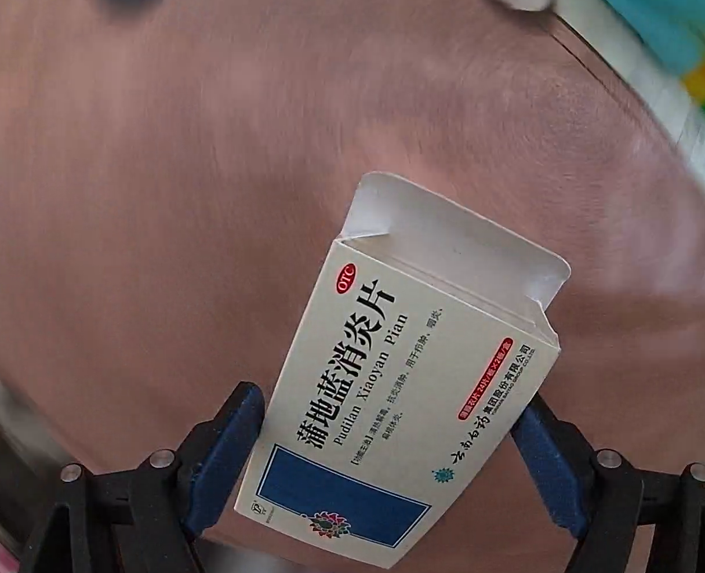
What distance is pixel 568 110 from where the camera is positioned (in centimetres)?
14.8

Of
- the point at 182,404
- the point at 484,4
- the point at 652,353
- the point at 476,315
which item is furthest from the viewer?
the point at 182,404

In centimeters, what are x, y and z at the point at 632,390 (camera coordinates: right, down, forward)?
(17.7, 6.7, 17.1)

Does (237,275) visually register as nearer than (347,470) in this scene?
No

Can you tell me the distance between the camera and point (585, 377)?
17.0 cm

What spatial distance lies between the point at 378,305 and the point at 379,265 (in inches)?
0.41

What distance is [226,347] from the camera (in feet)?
0.666

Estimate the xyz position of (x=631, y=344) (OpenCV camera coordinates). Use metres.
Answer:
(0.166, 0.036, 0.165)

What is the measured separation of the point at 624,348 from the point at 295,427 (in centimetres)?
19.0

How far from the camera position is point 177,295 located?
0.657 feet

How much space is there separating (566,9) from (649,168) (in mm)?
104

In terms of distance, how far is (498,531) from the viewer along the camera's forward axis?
210 mm

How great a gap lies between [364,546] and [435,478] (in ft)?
0.145

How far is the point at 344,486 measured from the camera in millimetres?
103

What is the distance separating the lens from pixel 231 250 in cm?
19.2

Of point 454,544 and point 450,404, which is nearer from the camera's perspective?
point 450,404

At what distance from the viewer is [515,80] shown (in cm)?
14.8

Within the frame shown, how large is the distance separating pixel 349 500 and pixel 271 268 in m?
0.126

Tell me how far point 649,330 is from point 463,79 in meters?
0.183

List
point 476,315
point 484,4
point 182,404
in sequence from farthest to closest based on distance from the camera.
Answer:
point 182,404 → point 484,4 → point 476,315

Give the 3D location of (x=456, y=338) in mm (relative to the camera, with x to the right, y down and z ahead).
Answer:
(27, 14, 89)

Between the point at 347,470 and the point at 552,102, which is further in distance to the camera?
the point at 552,102

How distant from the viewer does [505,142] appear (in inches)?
6.18
